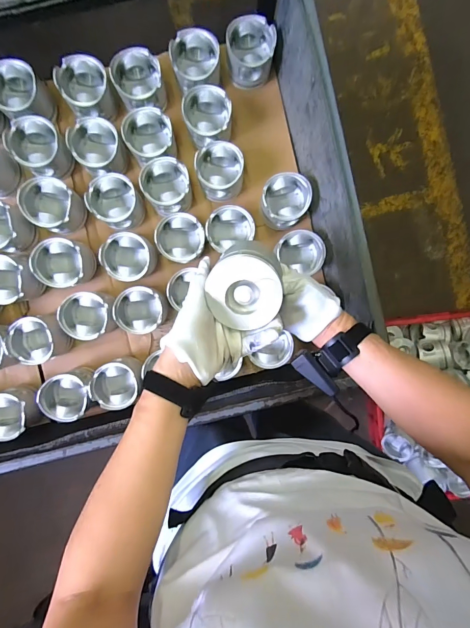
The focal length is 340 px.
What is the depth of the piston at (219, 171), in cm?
69.9
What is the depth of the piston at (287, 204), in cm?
68.7
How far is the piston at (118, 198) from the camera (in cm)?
68.3
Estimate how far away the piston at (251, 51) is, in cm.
69.0
